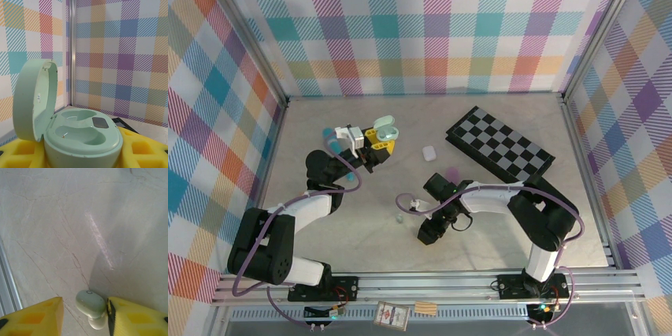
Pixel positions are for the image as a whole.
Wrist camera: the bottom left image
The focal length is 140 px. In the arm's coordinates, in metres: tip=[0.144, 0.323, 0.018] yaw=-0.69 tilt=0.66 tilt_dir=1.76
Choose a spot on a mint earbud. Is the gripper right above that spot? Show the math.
Mint earbud: pixel (91, 302)
Where the gripper would land: (85, 304)
Gap right in the picture ≈ 0.004 m
Gap up in the picture ≈ 0.002 m
Picture right, in the arm's axes = (cos(yaw), sin(yaw)) = (cos(-0.69), sin(-0.69)) = (0.771, -0.637)
Picture up, in the arm's axes = (-sin(yaw), cos(yaw)) = (0.637, 0.771)
Move = gap right · picture right + gap up · picture up = 0.004 · (0.771, -0.637) + 0.002 · (0.637, 0.771) = (0.004, -0.001) m
New position = tip + move = (0.144, 0.323) + (0.004, -0.001) = (0.148, 0.322) m
Distance to move = √(0.004² + (-0.001)²) = 0.004 m
Lined up (within 0.02 m)? 0.004 < 0.02, so yes
